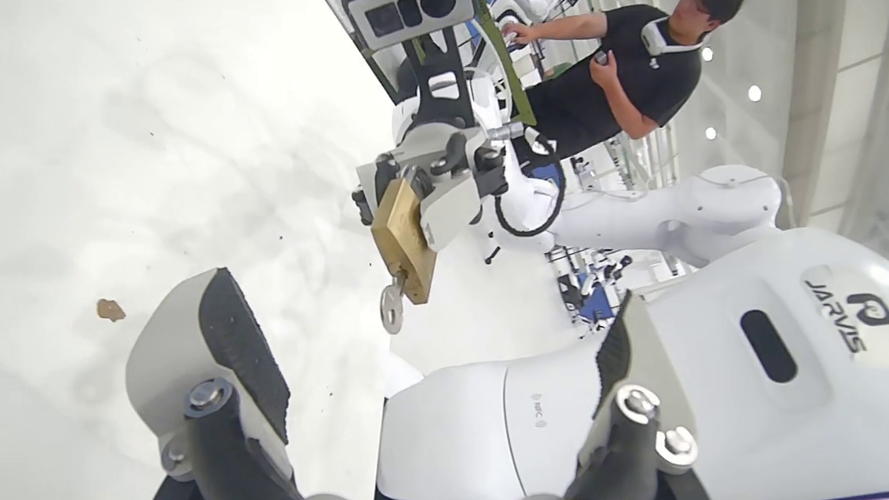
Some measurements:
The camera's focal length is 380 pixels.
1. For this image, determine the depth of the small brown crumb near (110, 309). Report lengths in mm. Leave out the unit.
193
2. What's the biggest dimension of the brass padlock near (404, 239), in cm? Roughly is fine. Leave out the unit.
5
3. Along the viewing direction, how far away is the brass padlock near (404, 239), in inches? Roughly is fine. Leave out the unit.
6
